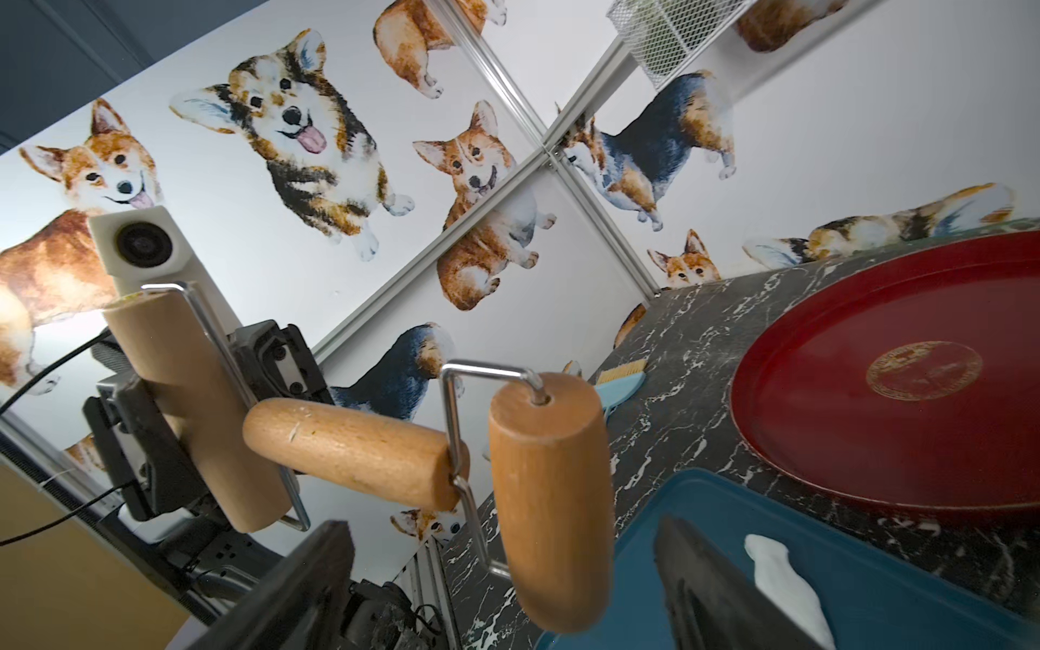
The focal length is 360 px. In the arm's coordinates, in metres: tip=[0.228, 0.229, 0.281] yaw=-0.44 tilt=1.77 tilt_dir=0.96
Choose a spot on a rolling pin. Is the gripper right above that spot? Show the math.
Rolling pin: at (171, 353)
Going straight down, the gripper lands at: (509, 539)
Gap right in the image ≈ -0.081 m
Gap up in the image ≈ 0.054 m
Image right, in the arm's axes = (cos(yaw), sin(yaw)) = (cos(-0.44), sin(-0.44)) = (0.905, -0.426)
Image up, in the arm's axes = (-sin(yaw), cos(yaw)) = (0.426, 0.905)
Move = gap right × image right + gap up × image up = -0.081 × (0.905, -0.426) + 0.054 × (0.426, 0.905) = (-0.050, 0.083) m
Goal = tip + move = (0.228, 0.229) + (-0.050, 0.083) = (0.178, 0.312) m
Length of the move = √((-0.050)² + 0.083²) = 0.097 m
Lined up (within 0.02 m)? 0.097 ≥ 0.02, so no
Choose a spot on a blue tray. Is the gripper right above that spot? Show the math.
Blue tray: at (890, 605)
Going straight down, the gripper lands at: (509, 539)
Gap right in the image ≈ 0.100 m
Gap up in the image ≈ 0.112 m (as if seen from straight overhead; perspective puts the point's pixel below the landing spot)
Image right, in the arm's axes = (cos(yaw), sin(yaw)) = (cos(-0.44), sin(-0.44)) = (0.905, -0.426)
Image up, in the arm's axes = (-sin(yaw), cos(yaw)) = (0.426, 0.905)
Move = gap right × image right + gap up × image up = 0.100 × (0.905, -0.426) + 0.112 × (0.426, 0.905) = (0.138, 0.059) m
Goal = tip + move = (0.228, 0.229) + (0.138, 0.059) = (0.366, 0.288) m
Length of the move = √(0.138² + 0.059²) = 0.150 m
Lined up (within 0.02 m)? 0.150 ≥ 0.02, so no
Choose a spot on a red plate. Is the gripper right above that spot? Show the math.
Red plate: at (886, 398)
Going straight down, the gripper lands at: (509, 539)
Gap right in the image ≈ 0.230 m
Gap up in the image ≈ 0.229 m
Image right, in the arm's axes = (cos(yaw), sin(yaw)) = (cos(-0.44), sin(-0.44)) = (0.905, -0.426)
Image up, in the arm's axes = (-sin(yaw), cos(yaw)) = (0.426, 0.905)
Move = gap right × image right + gap up × image up = 0.230 × (0.905, -0.426) + 0.229 × (0.426, 0.905) = (0.306, 0.109) m
Goal = tip + move = (0.228, 0.229) + (0.306, 0.109) = (0.534, 0.338) m
Length of the move = √(0.306² + 0.109²) = 0.325 m
Lined up (within 0.02 m)? 0.325 ≥ 0.02, so no
